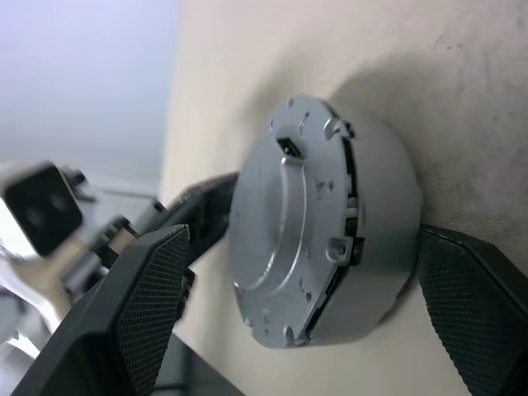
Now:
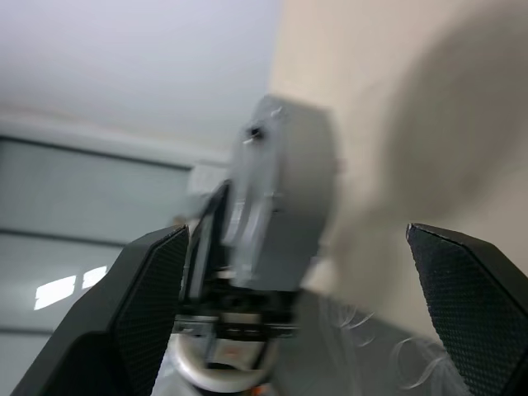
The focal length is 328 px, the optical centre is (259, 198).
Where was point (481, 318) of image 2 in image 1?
on the gripper
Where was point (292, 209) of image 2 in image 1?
moved
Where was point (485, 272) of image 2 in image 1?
on the gripper
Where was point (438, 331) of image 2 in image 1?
on the gripper
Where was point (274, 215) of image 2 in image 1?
moved
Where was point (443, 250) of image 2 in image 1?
on the gripper
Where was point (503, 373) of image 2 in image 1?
on the gripper
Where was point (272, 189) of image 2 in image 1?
moved
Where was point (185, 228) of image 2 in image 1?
on the gripper
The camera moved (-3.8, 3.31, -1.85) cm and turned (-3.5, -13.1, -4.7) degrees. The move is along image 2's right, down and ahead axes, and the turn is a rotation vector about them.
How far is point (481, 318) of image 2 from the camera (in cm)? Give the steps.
In image 1: it moves with the camera, so can't triangulate
Depth ≈ 6.7 cm
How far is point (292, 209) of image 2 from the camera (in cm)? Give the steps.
In image 1: it moved, so can't triangulate
Depth ≈ 8.8 cm
